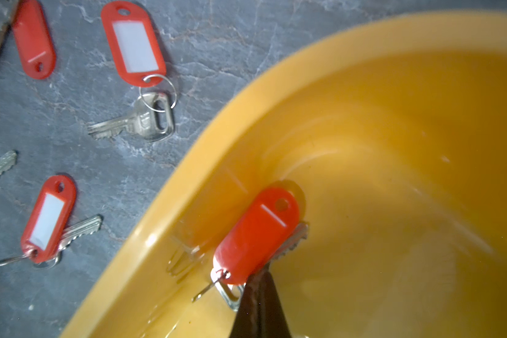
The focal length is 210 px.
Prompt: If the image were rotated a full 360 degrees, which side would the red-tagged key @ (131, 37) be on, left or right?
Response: Left.

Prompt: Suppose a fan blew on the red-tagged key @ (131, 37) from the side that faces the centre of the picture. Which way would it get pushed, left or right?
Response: Left.

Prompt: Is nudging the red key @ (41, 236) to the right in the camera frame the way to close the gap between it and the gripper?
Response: Yes.

